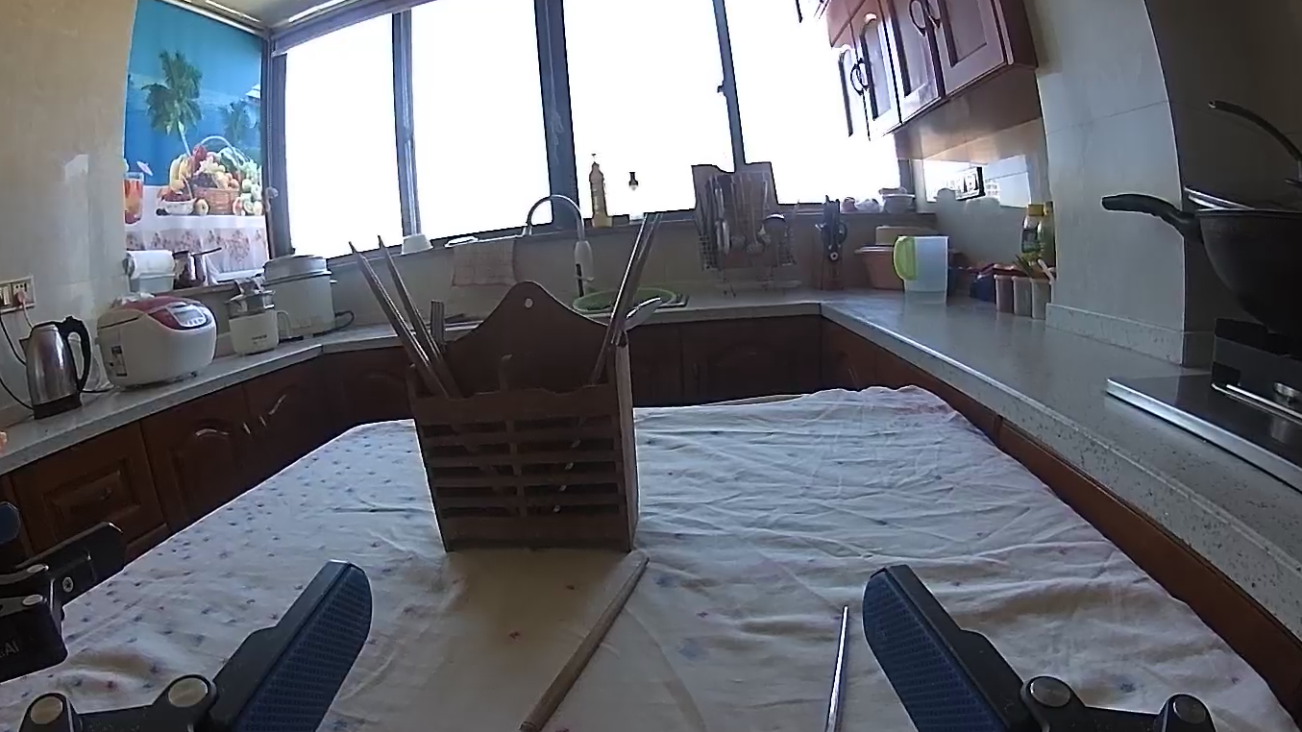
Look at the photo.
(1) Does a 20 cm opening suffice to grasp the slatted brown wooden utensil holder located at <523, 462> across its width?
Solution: yes
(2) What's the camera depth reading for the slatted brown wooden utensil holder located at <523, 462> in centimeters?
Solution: 39.4 cm or so.
